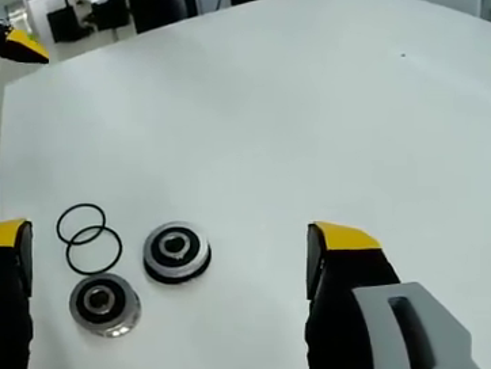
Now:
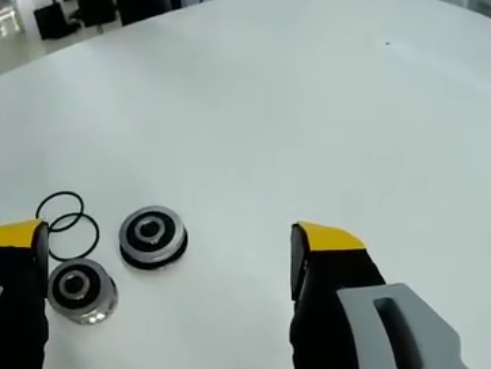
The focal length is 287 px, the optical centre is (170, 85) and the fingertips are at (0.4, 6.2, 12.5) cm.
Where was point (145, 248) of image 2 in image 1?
[170, 264]
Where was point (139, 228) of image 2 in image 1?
[163, 243]
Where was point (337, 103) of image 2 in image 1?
[352, 115]
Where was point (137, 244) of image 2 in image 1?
[162, 260]
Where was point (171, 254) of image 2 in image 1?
[195, 269]
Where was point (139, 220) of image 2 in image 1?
[163, 235]
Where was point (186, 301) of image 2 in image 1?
[209, 315]
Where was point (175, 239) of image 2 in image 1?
[199, 255]
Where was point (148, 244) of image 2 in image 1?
[173, 260]
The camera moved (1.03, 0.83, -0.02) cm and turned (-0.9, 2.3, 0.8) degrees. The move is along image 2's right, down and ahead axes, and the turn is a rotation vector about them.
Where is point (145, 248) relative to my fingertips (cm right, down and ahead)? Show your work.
Match in image 1: (170, 264)
Lens distortion: too large to triangulate
Depth by eye ≈ 15.2 cm
Right of the camera ≈ -1.5 cm
Down from the camera ≈ 9.8 cm
From the fingertips = (right, down, depth) - fingertips = (-1.5, 9.8, 15.2) - (0.4, 6.2, 12.5) = (-1.9, 3.6, 2.7) cm
If I closed now, would that point be between the fingertips? no
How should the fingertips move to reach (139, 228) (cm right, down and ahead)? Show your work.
Match in image 1: (163, 243)
Lens distortion: too large to triangulate
Depth by eye ≈ 16.4 cm
Right of the camera ≈ -2.0 cm
Down from the camera ≈ 9.0 cm
From the fingertips = (right, down, depth) - fingertips = (-2.0, 9.0, 16.4) - (0.4, 6.2, 12.5) = (-2.4, 2.8, 3.9) cm
If I closed now, would that point be between the fingertips? no
